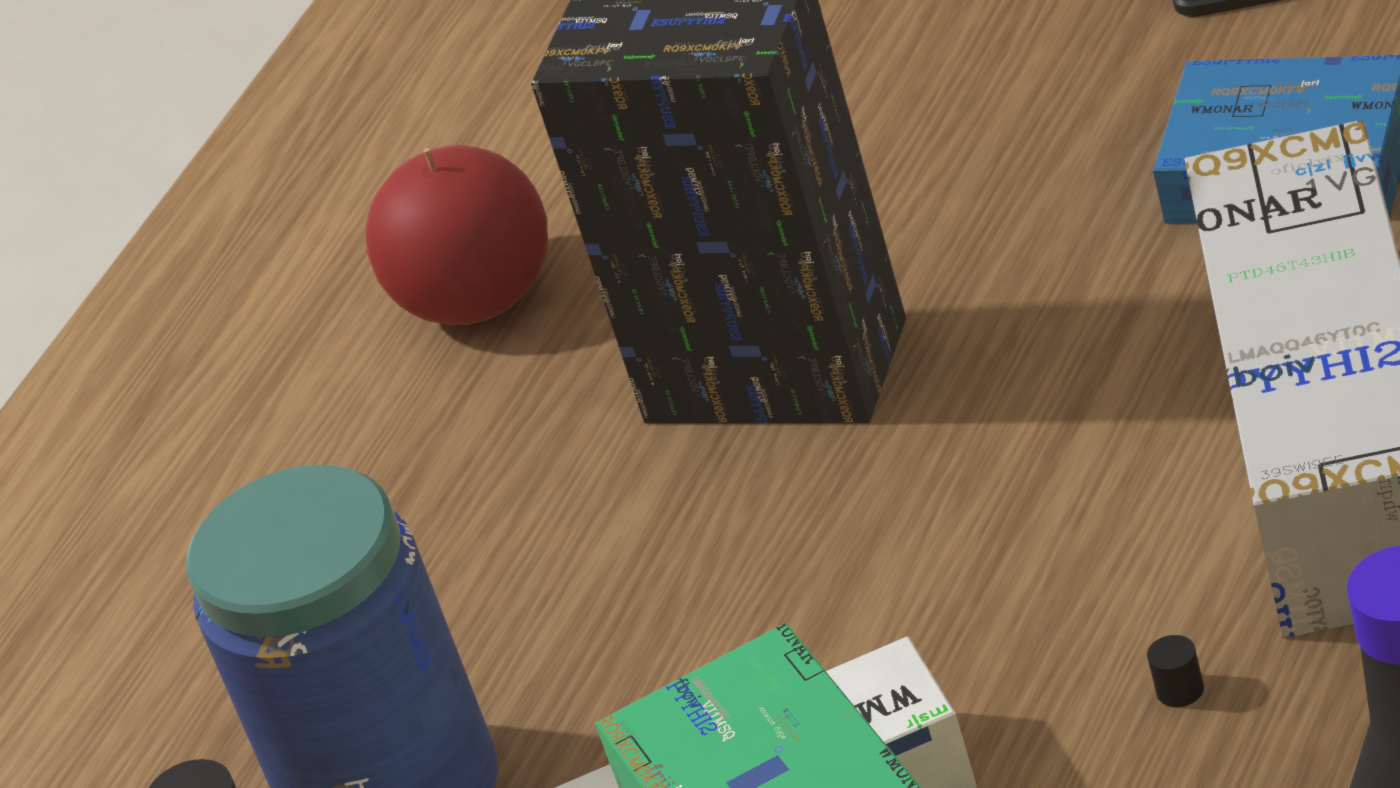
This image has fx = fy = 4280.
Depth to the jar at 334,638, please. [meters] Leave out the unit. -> 1.45
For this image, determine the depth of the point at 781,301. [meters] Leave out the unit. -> 1.62
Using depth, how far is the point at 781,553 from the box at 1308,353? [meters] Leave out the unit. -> 0.22
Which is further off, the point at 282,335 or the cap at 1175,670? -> point at 282,335
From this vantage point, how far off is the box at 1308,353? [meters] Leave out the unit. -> 1.52
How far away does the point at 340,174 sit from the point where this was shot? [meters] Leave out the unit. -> 1.86
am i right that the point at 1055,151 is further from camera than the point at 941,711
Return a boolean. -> True
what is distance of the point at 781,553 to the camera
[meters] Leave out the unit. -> 1.61
